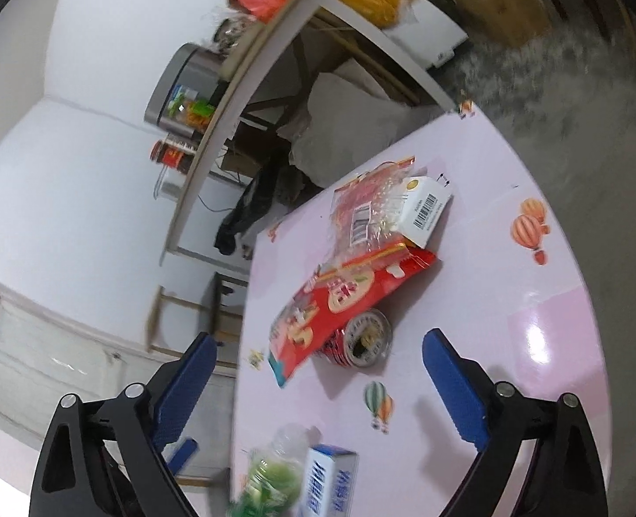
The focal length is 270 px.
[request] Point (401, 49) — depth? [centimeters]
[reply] 40.9 centimeters
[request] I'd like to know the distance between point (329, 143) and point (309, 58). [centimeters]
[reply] 60.3 centimeters
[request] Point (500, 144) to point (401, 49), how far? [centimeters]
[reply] 37.2 centimeters
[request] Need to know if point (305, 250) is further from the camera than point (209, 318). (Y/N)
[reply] N
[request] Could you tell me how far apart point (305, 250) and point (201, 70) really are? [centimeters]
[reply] 54.1 centimeters
